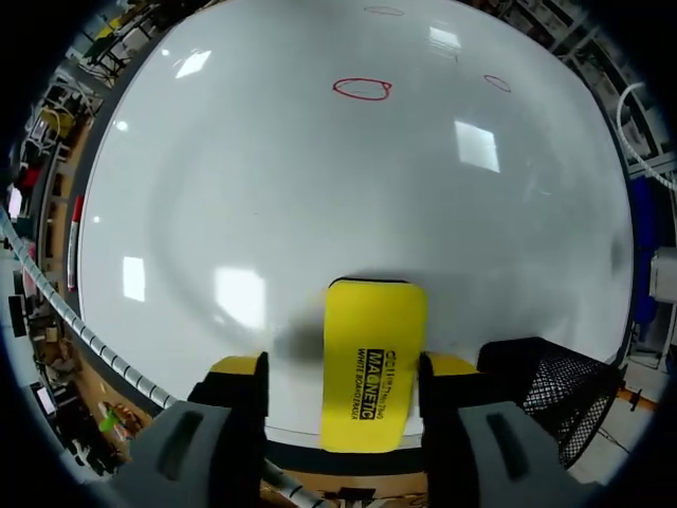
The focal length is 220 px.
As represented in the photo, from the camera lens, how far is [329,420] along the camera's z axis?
3.96 inches

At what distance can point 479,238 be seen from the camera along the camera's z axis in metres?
0.126

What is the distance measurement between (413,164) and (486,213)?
6.0 centimetres

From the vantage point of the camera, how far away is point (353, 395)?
0.329 ft

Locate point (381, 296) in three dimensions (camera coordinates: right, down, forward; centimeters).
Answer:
(1.7, 1.8, 10.2)

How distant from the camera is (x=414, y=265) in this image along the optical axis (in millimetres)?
126

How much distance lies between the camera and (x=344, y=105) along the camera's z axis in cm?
12.8

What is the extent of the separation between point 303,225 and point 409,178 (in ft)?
0.233

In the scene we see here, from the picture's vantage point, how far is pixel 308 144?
12.8cm

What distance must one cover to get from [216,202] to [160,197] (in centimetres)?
6.3

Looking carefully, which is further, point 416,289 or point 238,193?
point 238,193

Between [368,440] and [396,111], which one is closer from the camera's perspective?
[368,440]

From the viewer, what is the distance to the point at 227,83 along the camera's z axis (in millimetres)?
129

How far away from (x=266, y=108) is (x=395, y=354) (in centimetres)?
17.8

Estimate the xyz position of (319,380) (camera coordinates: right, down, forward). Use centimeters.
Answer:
(-1.5, 7.7, 12.6)

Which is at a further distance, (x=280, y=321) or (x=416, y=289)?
(x=280, y=321)

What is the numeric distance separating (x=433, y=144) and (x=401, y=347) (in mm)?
127

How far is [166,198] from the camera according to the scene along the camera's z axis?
128 millimetres

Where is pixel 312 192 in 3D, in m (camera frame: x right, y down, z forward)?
(-0.019, -0.040, 0.127)

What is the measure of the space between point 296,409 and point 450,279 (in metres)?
0.133

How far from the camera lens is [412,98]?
0.419 ft
